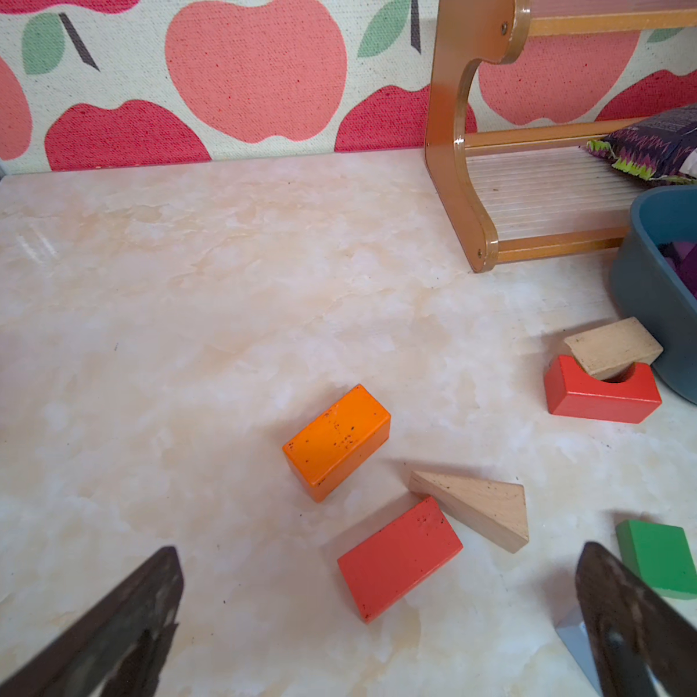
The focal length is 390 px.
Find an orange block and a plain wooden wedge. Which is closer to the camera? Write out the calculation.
Orange block: pixel (336, 440), depth ~ 22.1 cm
Plain wooden wedge: pixel (478, 507), depth ~ 20.1 cm
Depths: 20.1 < 22.1
Closer: plain wooden wedge
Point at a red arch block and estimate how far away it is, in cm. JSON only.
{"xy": [602, 392], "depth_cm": 24.1}
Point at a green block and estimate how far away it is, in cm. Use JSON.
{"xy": [658, 558], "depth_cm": 19.9}
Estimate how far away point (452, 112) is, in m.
0.342
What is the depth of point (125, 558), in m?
0.213
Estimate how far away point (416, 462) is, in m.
0.244
